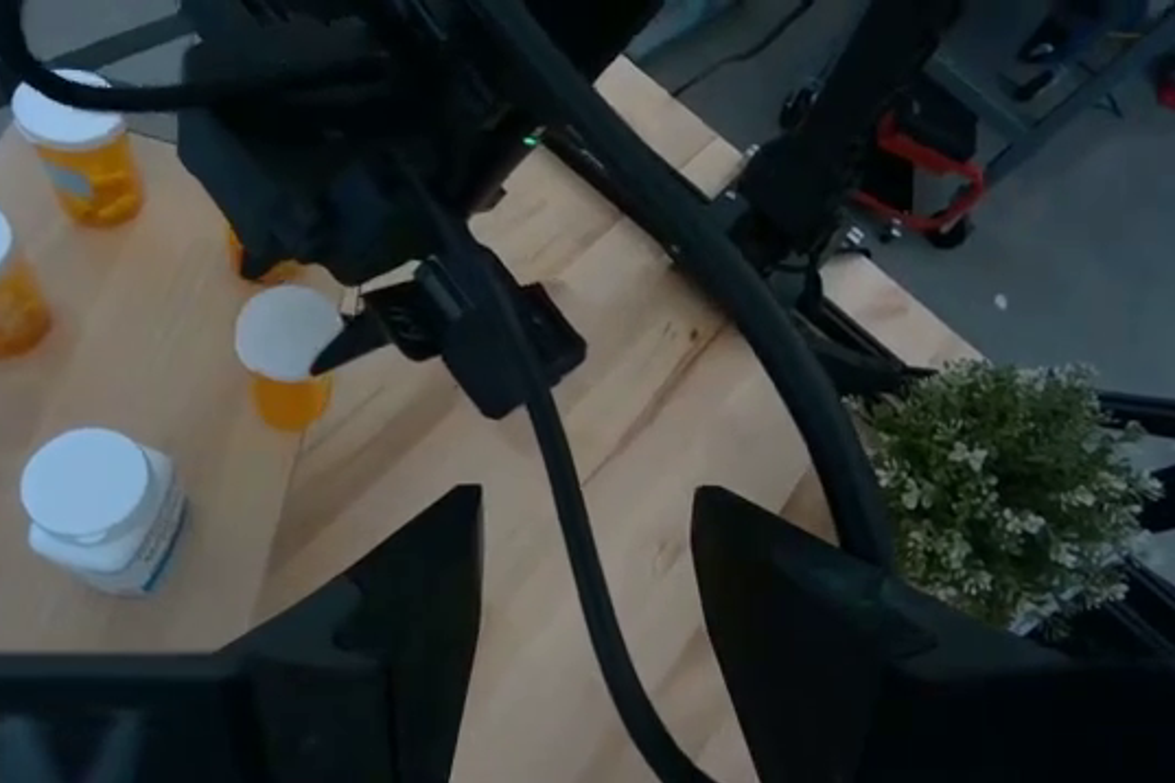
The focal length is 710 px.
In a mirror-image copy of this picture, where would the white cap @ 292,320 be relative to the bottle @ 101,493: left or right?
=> Left
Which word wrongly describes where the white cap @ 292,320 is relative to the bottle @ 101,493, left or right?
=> Left
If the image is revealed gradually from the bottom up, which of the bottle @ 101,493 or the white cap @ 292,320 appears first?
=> The bottle
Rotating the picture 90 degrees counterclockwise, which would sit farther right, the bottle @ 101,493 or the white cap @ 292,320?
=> The bottle
